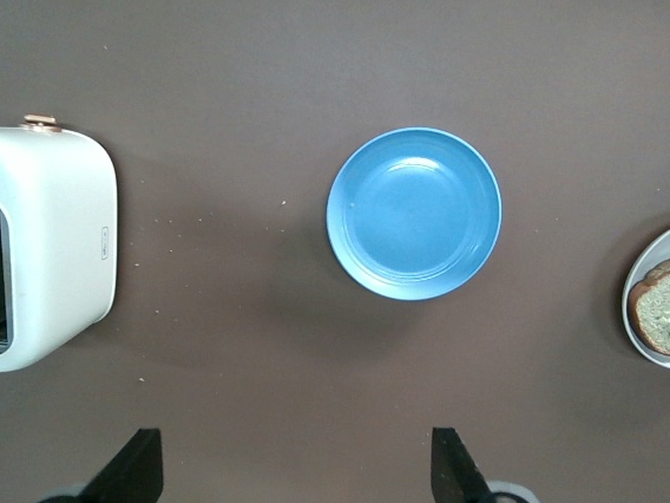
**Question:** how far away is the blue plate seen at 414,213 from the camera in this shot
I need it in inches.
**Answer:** 21.4 in

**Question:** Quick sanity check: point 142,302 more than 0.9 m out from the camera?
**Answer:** no

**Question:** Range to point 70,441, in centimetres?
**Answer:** 62.0 cm

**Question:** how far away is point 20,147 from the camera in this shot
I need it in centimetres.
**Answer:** 38.9 cm

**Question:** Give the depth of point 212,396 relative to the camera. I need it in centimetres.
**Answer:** 60.3 cm

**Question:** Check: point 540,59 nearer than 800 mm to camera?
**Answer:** yes

